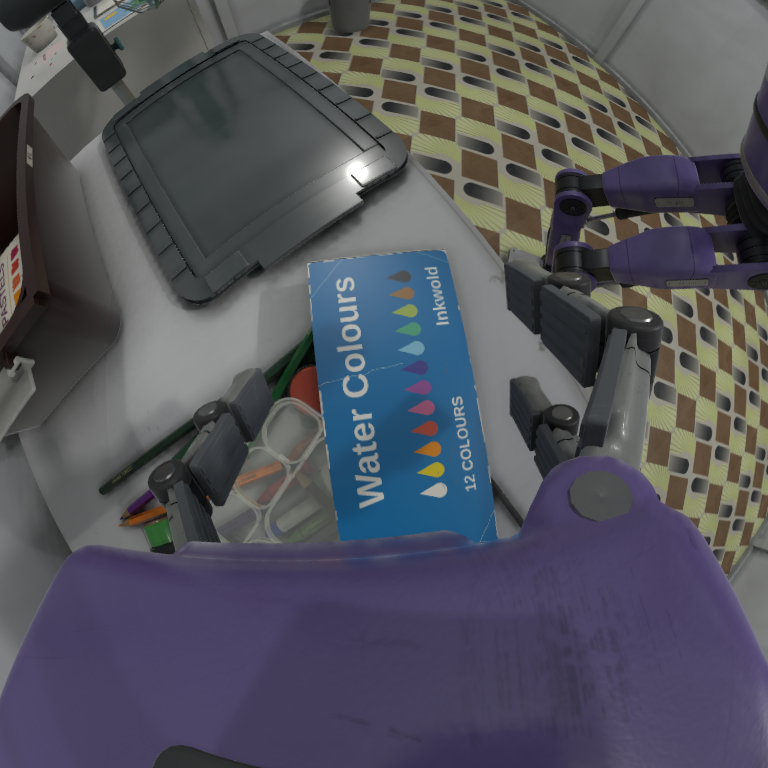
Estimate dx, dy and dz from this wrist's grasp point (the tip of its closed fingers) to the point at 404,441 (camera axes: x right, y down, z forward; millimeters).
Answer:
(11, 35, 43)

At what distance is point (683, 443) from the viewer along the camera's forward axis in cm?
112.9

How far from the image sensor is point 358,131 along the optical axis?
0.241 meters

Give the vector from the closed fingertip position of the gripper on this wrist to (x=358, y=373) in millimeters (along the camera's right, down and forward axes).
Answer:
(-14, -2, 49)

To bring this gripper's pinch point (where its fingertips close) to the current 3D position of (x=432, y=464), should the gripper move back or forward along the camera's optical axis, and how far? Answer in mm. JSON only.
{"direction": "forward", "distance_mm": 41}

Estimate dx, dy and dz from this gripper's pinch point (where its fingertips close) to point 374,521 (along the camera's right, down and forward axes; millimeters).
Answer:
(-5, 78, 34)

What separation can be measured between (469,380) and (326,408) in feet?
0.269

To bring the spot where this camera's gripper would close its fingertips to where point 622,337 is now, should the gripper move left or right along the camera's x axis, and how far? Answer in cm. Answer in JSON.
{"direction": "right", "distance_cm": 5.0}

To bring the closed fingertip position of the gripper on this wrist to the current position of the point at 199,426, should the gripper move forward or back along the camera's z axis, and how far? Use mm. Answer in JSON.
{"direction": "back", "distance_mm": 25}

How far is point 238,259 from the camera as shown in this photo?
22.7cm

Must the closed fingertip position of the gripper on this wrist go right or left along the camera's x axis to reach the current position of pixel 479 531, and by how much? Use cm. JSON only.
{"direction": "right", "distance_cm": 5.4}

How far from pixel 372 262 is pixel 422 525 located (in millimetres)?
157

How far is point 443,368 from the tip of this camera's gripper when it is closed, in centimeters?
6.2

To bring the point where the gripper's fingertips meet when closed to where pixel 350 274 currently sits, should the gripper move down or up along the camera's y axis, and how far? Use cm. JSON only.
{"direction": "up", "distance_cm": 6.2}

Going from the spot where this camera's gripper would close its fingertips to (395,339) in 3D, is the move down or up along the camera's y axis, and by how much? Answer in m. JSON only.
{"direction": "up", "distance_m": 0.021}

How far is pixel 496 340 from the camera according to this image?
0.249m

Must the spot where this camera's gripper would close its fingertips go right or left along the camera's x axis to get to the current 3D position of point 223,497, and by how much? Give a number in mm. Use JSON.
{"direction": "left", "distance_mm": 55}

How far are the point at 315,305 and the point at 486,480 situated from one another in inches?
5.54

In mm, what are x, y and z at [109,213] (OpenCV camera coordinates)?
(-267, -166, 243)

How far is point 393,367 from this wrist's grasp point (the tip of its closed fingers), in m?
0.051
